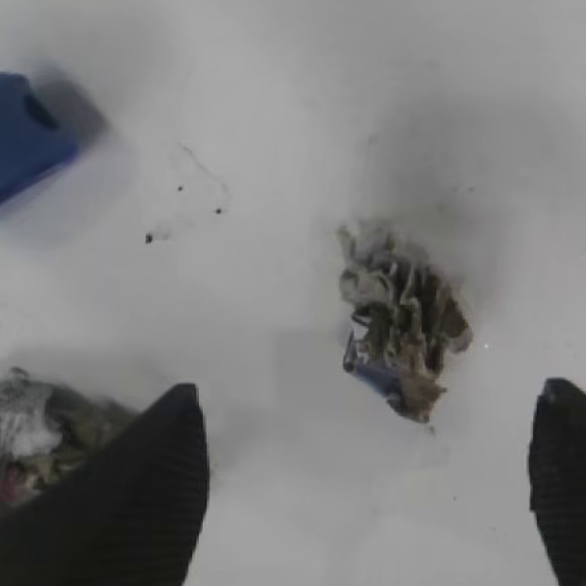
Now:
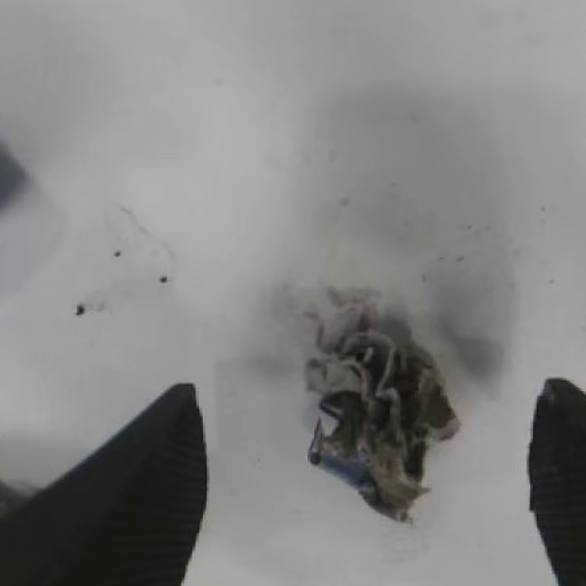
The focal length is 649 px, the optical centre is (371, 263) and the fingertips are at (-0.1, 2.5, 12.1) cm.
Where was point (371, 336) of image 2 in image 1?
[395, 253]
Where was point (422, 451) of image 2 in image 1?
[439, 350]
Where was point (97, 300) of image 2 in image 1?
[163, 229]
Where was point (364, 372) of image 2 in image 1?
[389, 283]
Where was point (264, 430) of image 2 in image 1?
[303, 343]
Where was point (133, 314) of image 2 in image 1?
[192, 242]
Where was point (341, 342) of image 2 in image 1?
[369, 259]
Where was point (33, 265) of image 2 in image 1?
[110, 200]
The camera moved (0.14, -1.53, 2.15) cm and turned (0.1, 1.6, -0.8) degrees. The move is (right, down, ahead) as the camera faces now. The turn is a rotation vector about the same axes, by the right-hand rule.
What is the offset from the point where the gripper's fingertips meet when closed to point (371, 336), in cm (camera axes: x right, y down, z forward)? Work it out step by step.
Match in image 1: (395, 253)
Lens distortion: small
With the camera's turn undone = (395, 253) rotated by (-0.1, -1.6, 0.8) degrees = (377, 254)
Disparity in y = 254 − 336 = -82 px
Pixels from centre = 254 − 263 = -9 px
Depth = (focal length × move down − pixels from centre × move ahead) / disparity = (649 × (-1.53) − (-9) × 2.15) / (-82) = (-992.97 − (-19.35)) / (-82) = -973.62 / (-82) = 11.9 cm
Right of the camera = (x − centre x) × depth / focal length = (371 − 371) × 11.9 / 649 = 0.0 cm
Down from the camera = (y − centre y) × depth / focal length = (336 − 263) × 11.9 / 649 = 1.3 cm
Offset = (right, down, depth) − fingertips = (0.0, 1.3, 11.9) − (-0.1, 2.5, 12.1) = (0.1, -1.2, -0.2) cm
Is that point where the fingertips would close? maybe
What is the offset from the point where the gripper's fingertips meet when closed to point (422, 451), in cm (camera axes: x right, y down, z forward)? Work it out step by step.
Match in image 1: (439, 350)
Lens distortion: small
With the camera's turn undone = (439, 350) rotated by (-0.1, -1.6, 0.8) degrees = (420, 352)
Disparity in y = 352 − 451 = -99 px
Pixels from centre = 352 − 263 = 89 px
Depth = (focal length × move down − pixels from centre × move ahead) / disparity = (649 × (-1.53) − 89 × 2.15) / (-99) = (-992.97 − 191.35) / (-99) = -1184.32 / (-99) = 12.0 cm
Right of the camera = (x − centre x) × depth / focal length = (422 − 371) × 12.0 / 649 = 0.9 cm
Down from the camera = (y − centre y) × depth / focal length = (451 − 263) × 12.0 / 649 = 3.5 cm
Offset = (right, down, depth) − fingertips = (0.9, 3.5, 12.0) − (-0.1, 2.5, 12.1) = (1.0, 1.0, -0.1) cm
Is that point where the fingertips would close? yes
